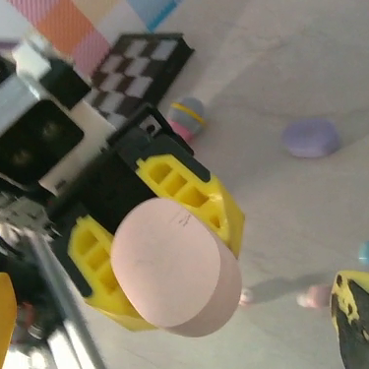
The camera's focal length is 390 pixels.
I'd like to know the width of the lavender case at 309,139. ~5.9 cm
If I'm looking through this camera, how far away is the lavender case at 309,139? ~42.3 cm
